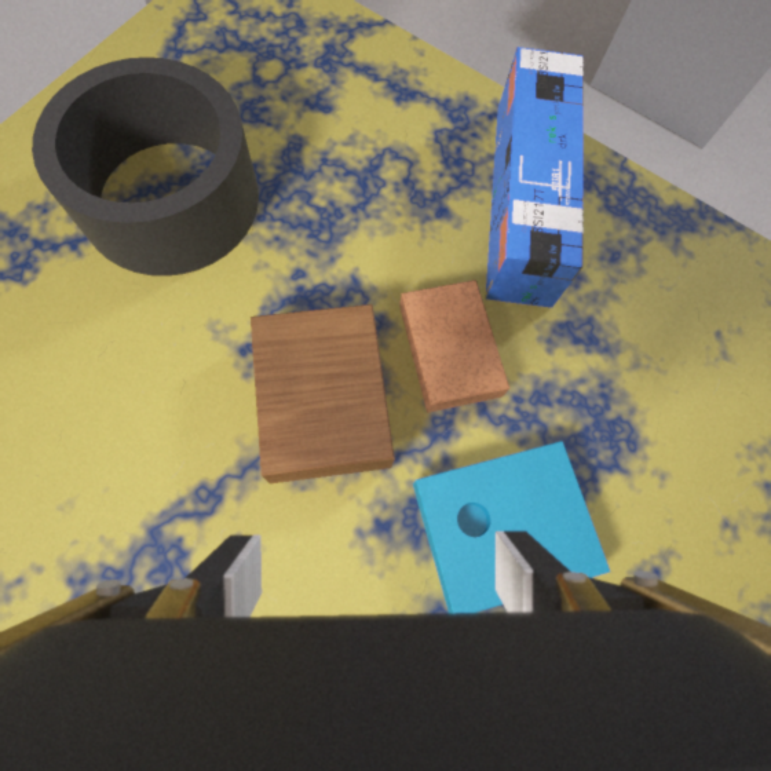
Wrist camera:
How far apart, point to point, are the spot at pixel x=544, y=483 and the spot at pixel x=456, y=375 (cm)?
6.5

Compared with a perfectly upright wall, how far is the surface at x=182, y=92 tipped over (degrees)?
0

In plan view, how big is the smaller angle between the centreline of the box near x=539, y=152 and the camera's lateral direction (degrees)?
83

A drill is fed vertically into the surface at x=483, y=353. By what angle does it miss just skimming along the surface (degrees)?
90

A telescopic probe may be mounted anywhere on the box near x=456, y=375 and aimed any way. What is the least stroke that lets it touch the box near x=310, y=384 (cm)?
1.7

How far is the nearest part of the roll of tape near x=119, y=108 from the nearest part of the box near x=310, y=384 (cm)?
5.0

